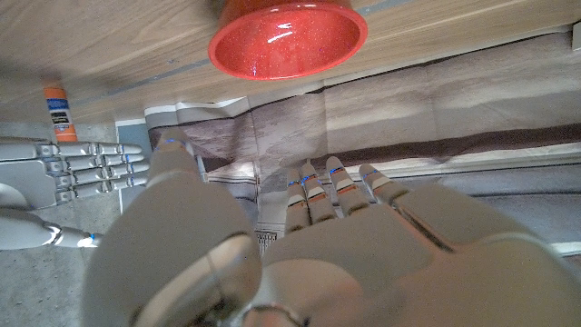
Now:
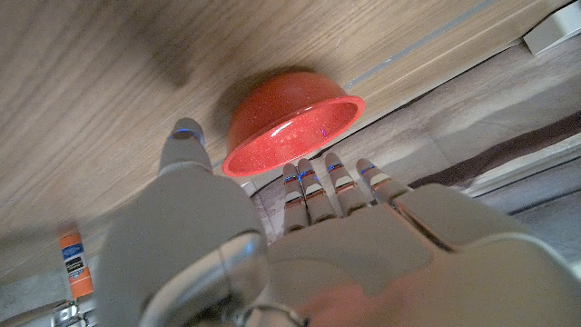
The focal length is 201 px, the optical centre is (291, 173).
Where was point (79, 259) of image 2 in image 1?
[64, 114]
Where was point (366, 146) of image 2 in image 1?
[367, 96]
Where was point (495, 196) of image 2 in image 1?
[461, 178]
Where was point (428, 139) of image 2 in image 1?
[428, 107]
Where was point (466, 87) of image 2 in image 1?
[489, 64]
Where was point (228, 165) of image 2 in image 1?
[215, 50]
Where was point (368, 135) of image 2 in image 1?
[373, 85]
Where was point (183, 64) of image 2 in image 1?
out of view
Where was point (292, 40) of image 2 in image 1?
out of view
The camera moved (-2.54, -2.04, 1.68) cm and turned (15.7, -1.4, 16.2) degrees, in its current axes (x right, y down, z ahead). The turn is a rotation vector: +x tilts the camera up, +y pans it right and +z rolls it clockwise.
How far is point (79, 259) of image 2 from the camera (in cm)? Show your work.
Same point in image 1: (64, 114)
Lens distortion: small, but non-square pixels can throw off triangulation
Depth by eye ~ 36.9 cm
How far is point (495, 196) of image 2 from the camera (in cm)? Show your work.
Same point in image 1: (461, 178)
Lens distortion: small
Without the rotation = (461, 178) rotated by (-15.7, 1.4, -16.2) degrees = (474, 184)
Disparity in x = 474 - 495 = -21 px
Pixels from centre = 474 - 291 = 183 px
Depth = (focal length * move right - pixels from centre * move ahead) / disparity = (201 * (-2.54) - 183 * 1.68) / (-21) = (-510.54 - 307.44) / (-21) = -817.98 / (-21) = 39.0 cm
